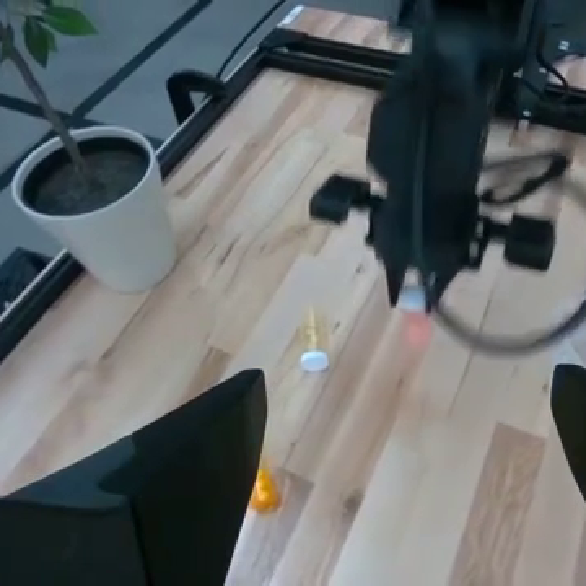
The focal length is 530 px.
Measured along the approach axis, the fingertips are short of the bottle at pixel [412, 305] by 338 mm.
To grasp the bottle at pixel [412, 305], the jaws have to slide right.
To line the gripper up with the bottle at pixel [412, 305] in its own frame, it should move 36 mm to the right and 109 mm down.
